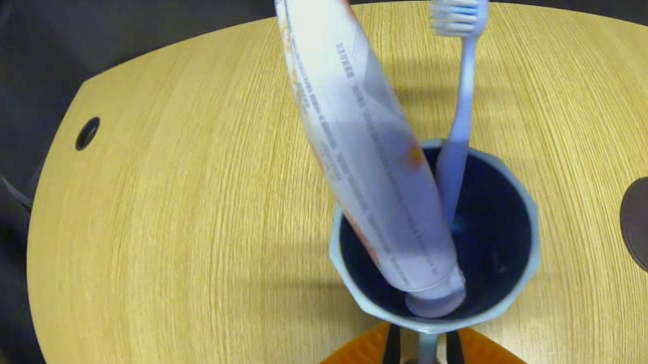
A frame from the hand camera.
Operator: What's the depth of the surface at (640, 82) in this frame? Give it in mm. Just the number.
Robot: 210
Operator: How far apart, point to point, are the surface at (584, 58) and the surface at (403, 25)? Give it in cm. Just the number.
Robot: 20.9
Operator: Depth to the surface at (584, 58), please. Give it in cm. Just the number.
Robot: 24.1
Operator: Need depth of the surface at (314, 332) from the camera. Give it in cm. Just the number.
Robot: 21.5
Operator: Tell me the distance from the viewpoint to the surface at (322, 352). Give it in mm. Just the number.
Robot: 208
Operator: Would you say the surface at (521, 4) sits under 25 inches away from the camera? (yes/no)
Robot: Yes.
